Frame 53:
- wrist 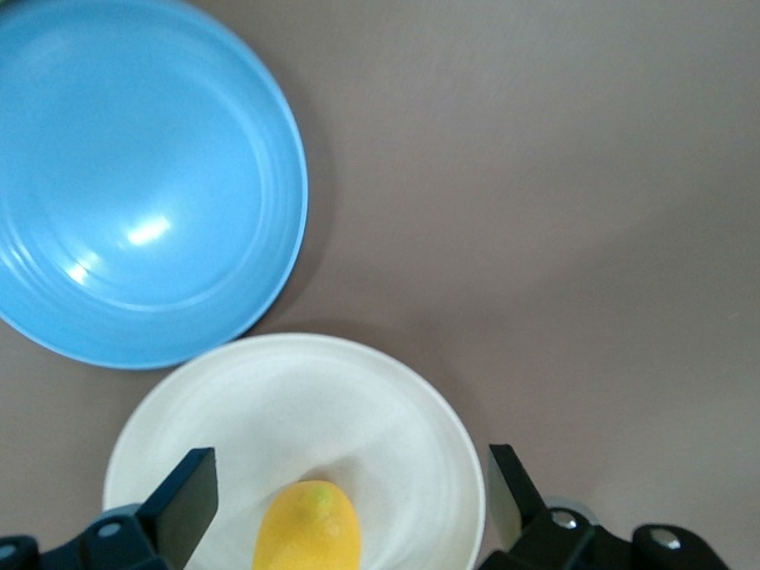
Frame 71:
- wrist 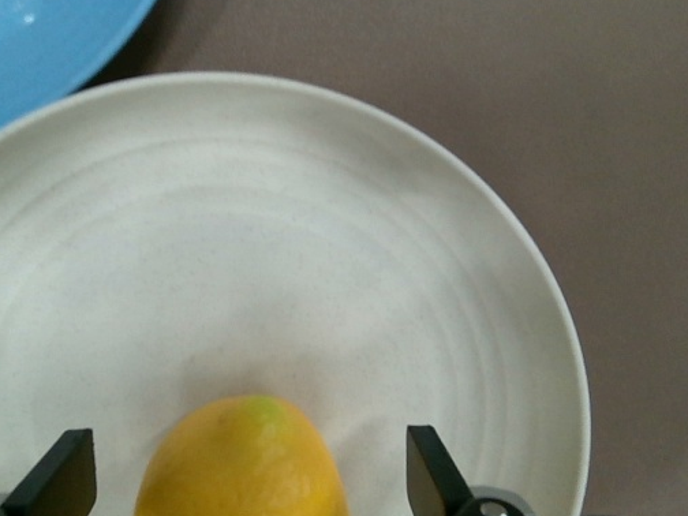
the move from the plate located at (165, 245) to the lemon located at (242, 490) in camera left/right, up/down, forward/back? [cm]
right: 2.7; down: 6.2; back: 3.6
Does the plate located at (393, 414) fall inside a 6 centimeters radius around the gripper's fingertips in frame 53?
no
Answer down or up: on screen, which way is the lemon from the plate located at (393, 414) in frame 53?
down
